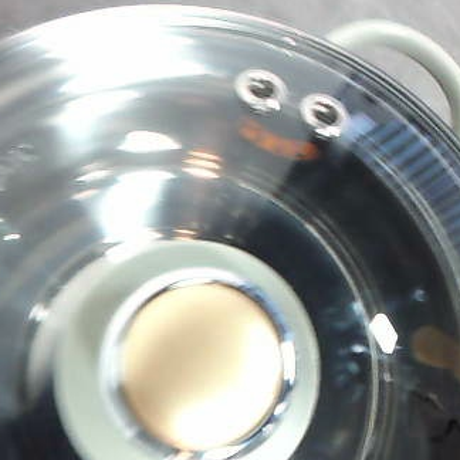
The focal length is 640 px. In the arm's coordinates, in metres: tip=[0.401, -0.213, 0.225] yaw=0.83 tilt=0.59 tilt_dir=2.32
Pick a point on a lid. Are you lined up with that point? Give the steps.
Lid: at (192, 249)
Going straight down, the gripper lands at: (188, 411)
Gap right in the image ≈ 0.001 m
Gap up in the image ≈ 0.042 m
Image right, in the arm's axes = (cos(yaw), sin(yaw)) = (cos(0.83), sin(0.83)) = (0.675, 0.738)
Image up, in the arm's axes = (-sin(yaw), cos(yaw)) = (-0.738, 0.675)
Move = gap right × image right + gap up × image up = 0.001 × (0.675, 0.738) + 0.042 × (-0.738, 0.675) = (-0.030, 0.029) m
New position = tip + move = (0.401, -0.213) + (-0.030, 0.029) = (0.371, -0.184) m
Distance to move = √((-0.030)² + 0.029²) = 0.042 m
Lined up (within 0.02 m)? 0.042 ≥ 0.02, so no
